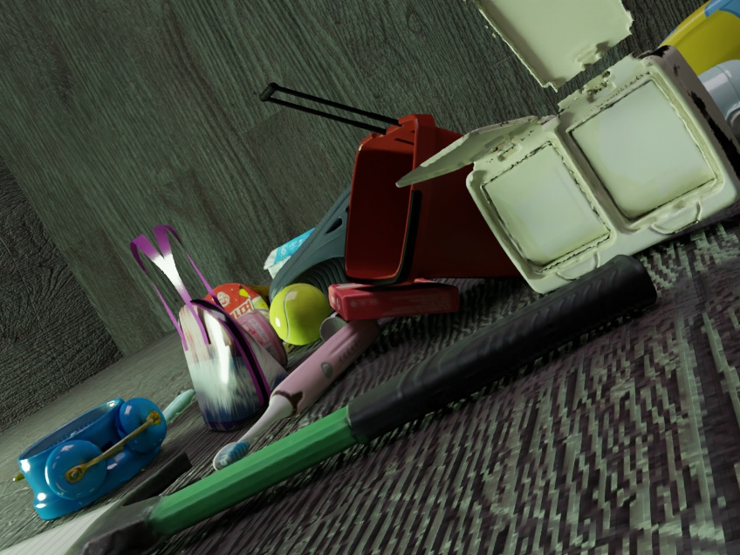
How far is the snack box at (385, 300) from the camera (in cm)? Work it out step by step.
Edges: (329, 303), (459, 298)
Physical size ~ 10.7 cm
Size in pixels = sqrt((459 - 329)**2 + (303 - 298)**2) = 130 px
Focal length ~ 800 px
Depth = focal length * physical size / size in pixels = 800 * 10.7 / 130 = 65.8 cm
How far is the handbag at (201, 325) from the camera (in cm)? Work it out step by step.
Edges: (159, 225), (245, 423)
Physical size ~ 17.7 cm
Size in pixels = sqrt((245 - 159)**2 + (423 - 225)**2) = 216 px
Depth = focal length * physical size / size in pixels = 800 * 17.7 / 216 = 65.6 cm
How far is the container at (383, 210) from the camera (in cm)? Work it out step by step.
Edges: (281, 270), (518, 270)
Physical size ~ 17.4 cm
Size in pixels = 518 - 281 = 237 px
Depth = focal length * physical size / size in pixels = 800 * 17.4 / 237 = 58.7 cm
